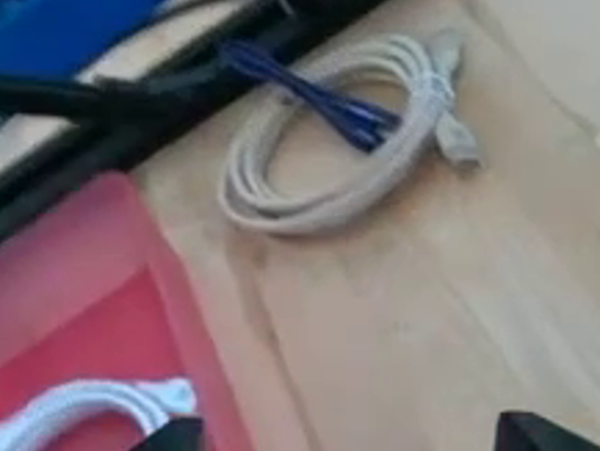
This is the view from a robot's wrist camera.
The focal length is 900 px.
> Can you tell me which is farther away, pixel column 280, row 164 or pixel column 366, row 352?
pixel column 280, row 164
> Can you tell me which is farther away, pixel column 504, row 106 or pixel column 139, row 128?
pixel column 139, row 128
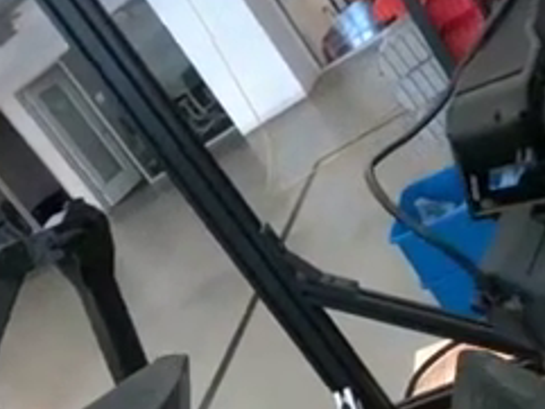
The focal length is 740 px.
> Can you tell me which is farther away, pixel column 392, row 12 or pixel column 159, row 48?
pixel column 159, row 48
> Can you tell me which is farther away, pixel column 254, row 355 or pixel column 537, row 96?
pixel column 254, row 355
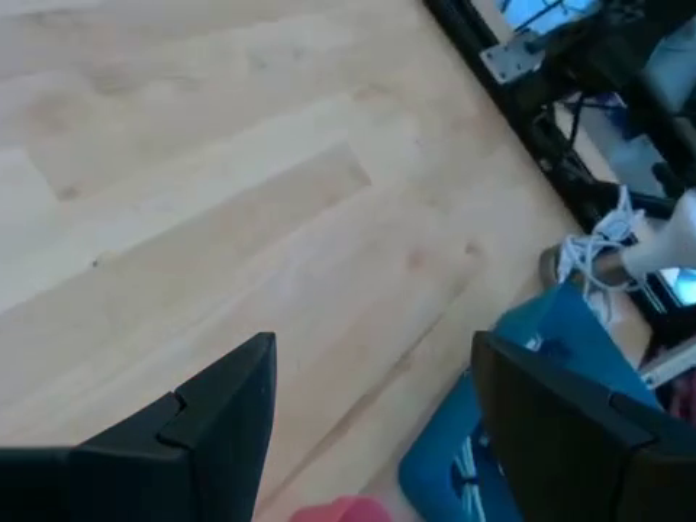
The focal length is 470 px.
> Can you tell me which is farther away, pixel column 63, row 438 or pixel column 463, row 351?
pixel column 463, row 351
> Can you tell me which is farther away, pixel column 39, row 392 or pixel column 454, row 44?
pixel column 454, row 44
